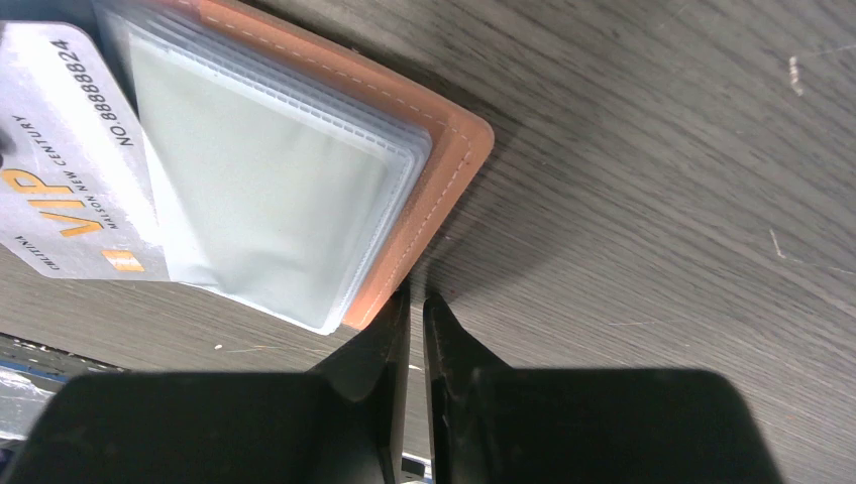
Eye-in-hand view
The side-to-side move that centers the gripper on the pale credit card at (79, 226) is 3.4 inches left.
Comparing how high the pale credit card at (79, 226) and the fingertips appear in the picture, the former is higher.
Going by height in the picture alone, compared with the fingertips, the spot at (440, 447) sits lower.
